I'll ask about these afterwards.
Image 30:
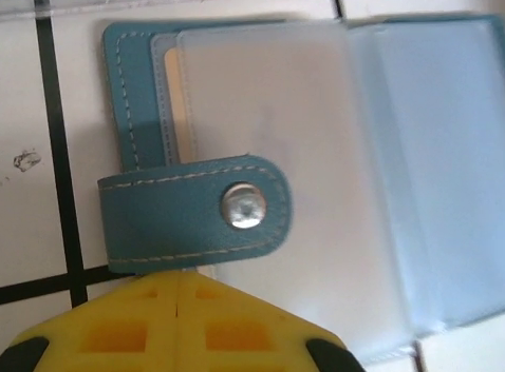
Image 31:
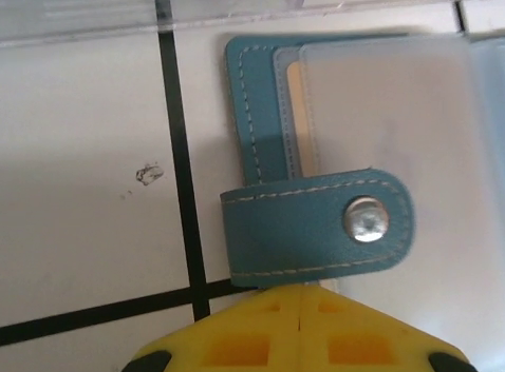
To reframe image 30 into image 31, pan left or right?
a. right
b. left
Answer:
b.
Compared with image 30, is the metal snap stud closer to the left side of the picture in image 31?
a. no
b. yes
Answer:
a.
